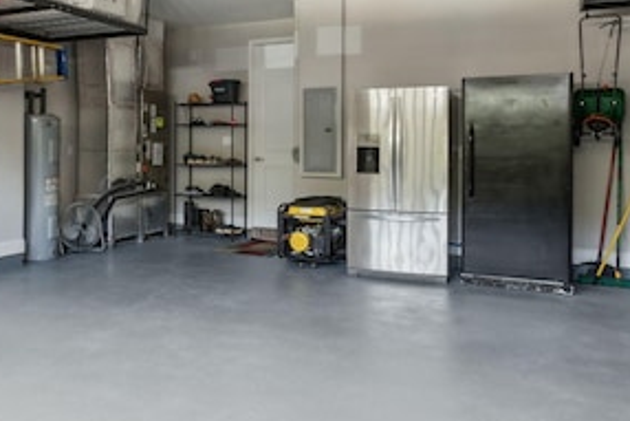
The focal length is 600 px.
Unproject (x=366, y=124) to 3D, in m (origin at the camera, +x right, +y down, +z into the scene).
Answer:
(0.45, -0.85, 5.88)

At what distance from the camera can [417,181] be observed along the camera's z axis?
5.80 meters

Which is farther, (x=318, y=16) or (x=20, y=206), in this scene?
(x=318, y=16)

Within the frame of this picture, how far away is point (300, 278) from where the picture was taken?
577cm

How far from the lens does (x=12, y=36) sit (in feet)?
16.0

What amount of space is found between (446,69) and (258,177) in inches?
109

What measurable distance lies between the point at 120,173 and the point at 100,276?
1832 millimetres

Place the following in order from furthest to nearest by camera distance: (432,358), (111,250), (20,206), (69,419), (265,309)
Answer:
(111,250) > (20,206) > (265,309) > (432,358) > (69,419)

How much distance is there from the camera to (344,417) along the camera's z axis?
2.87 m

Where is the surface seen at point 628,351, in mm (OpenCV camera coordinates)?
(1820, 809, 4099)

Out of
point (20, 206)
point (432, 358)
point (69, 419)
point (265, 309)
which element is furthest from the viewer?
point (20, 206)

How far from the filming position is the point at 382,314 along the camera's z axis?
4669 millimetres

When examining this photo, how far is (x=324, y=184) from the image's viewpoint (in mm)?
7397

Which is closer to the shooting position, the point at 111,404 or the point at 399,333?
the point at 111,404

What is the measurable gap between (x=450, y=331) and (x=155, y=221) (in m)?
4.71

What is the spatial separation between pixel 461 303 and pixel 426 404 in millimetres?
2142

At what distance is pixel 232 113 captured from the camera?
815 centimetres

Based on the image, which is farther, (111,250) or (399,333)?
(111,250)

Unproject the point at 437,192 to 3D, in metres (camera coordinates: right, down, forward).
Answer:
(1.05, -0.20, 5.77)

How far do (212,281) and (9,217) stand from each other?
218cm

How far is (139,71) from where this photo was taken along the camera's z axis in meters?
7.07

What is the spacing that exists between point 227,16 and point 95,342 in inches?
203

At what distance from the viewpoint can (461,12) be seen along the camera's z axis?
6.44m
